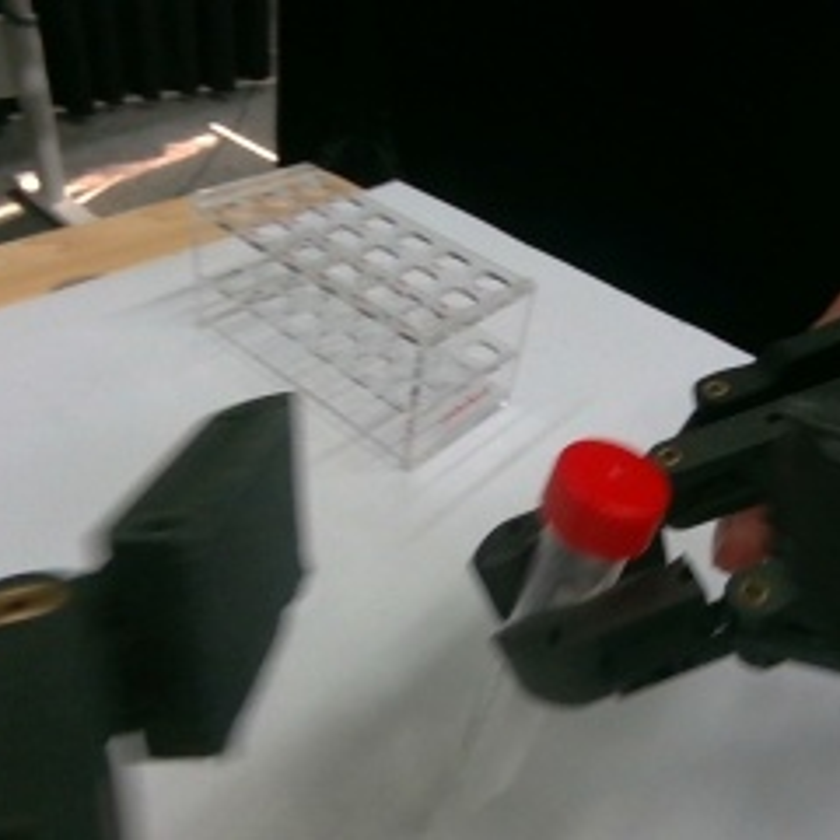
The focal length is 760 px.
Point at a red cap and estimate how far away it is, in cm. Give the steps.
Pixel: (607, 498)
Edge pixels: (550, 477), (659, 524)
Size in the image = √((659 - 550)² + (524 - 477)²) = 119 px
Actual size ≈ 2.0 cm
Depth = focal length × actual size / size in the image = 760 × 2.0 / 119 = 12.8 cm
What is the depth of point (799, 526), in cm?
8.6
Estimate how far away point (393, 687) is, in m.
0.265
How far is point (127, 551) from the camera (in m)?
0.069
